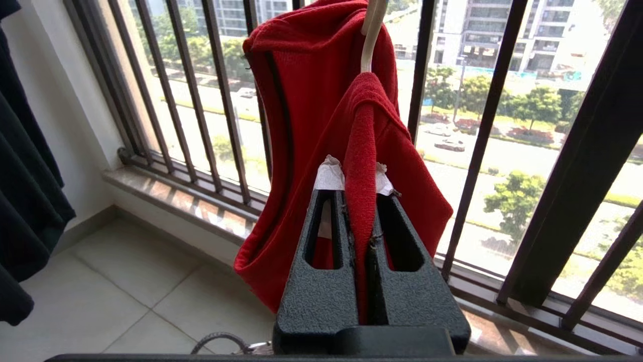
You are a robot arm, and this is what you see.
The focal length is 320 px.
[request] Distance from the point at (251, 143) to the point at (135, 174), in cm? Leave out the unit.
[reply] 69.5
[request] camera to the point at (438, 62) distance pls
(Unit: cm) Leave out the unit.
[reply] 58.4
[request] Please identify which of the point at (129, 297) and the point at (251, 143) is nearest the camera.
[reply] point at (251, 143)
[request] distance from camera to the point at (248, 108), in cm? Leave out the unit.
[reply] 89.9
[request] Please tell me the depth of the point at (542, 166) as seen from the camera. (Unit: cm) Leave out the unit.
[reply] 60.7
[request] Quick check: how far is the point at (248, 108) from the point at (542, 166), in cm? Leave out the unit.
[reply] 70.4
